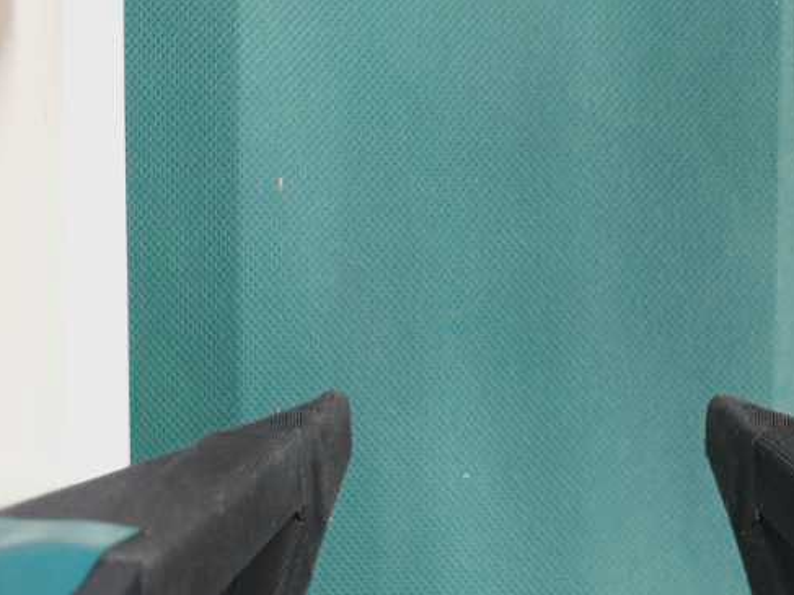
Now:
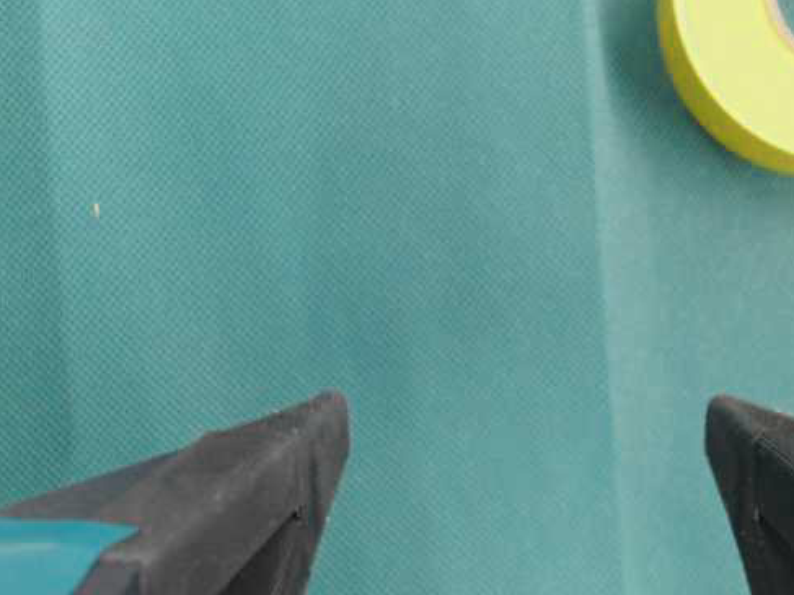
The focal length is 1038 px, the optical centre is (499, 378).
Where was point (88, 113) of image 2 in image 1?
[280, 87]
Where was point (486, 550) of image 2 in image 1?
[634, 559]
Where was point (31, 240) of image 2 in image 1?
[213, 209]
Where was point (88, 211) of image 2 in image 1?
[272, 184]
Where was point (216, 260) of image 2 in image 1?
[393, 245]
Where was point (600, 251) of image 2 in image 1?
[776, 271]
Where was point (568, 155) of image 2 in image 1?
[752, 172]
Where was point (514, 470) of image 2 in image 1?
[669, 482]
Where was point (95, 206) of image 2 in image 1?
[279, 180]
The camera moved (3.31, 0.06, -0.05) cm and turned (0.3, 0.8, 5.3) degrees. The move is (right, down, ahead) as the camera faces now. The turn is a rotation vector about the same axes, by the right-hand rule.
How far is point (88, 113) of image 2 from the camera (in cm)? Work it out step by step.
Same point in image 1: (280, 87)
Lens distortion: small
With the camera's turn undone = (280, 87) rotated by (-0.3, -0.8, -5.3) degrees = (239, 114)
Parallax in x = 239 − 88 = 151 px
Pixels from centre = 239 − 499 = -260 px
Depth = (focal length × move right − pixels from centre × move ahead) ÷ parallax = (1038 × 3.31 − (-260) × (-0.05)) ÷ 151 = (3435.78 − 13) ÷ 151 = 3422.78 ÷ 151 = 22.7 cm
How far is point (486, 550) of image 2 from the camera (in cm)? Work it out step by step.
Same point in image 1: (634, 559)
Lens distortion: small
With the camera's turn undone = (634, 559) rotated by (-0.3, -0.8, -5.3) degrees = (636, 552)
Parallax in x = 636 − 486 = 150 px
Pixels from centre = 636 − 499 = 137 px
Depth = (focal length × move right − pixels from centre × move ahead) ÷ parallax = (1038 × 3.31 − 137 × (-0.05)) ÷ 150 = (3435.78 − (-6.85)) ÷ 150 = 3442.63 ÷ 150 = 23.0 cm
